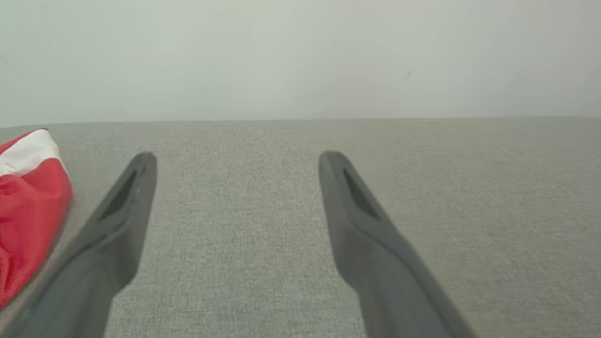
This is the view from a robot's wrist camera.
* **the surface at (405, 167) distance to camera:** 0.364 m
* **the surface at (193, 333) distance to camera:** 0.208 m
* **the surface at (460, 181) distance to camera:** 0.353 m
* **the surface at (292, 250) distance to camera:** 0.263 m
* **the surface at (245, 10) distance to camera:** 0.534 m
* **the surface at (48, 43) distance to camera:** 0.499 m
